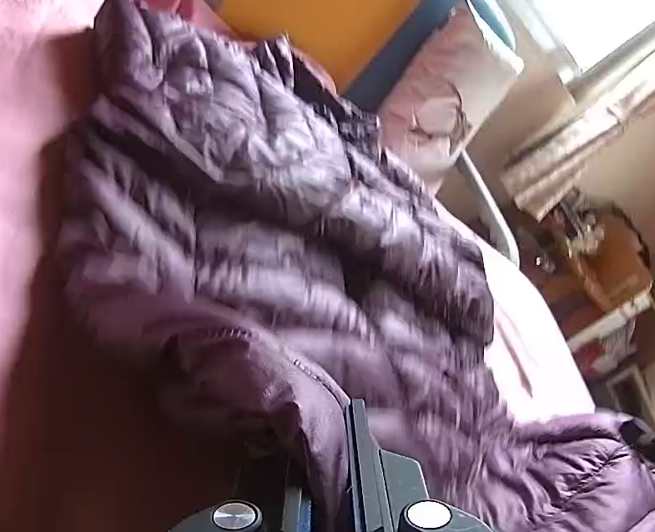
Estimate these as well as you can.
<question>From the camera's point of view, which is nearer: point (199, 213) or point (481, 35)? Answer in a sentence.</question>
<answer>In the depth comparison of point (199, 213) and point (481, 35), the closer one is point (199, 213).</answer>
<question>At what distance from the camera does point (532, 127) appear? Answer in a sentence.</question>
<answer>The distance between the camera and point (532, 127) comes out to 194.2 centimetres.</answer>
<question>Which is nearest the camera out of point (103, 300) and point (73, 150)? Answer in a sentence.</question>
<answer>Checking point (103, 300) against point (73, 150), the one with less depth is point (103, 300).</answer>
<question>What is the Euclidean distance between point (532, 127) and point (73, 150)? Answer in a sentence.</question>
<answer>A string stretched from point (532, 127) to point (73, 150) would measure 201.8 centimetres.</answer>
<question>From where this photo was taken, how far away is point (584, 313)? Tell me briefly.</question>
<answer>The camera is separated from point (584, 313) by 237.4 centimetres.</answer>
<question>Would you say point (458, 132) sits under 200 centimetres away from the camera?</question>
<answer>yes</answer>
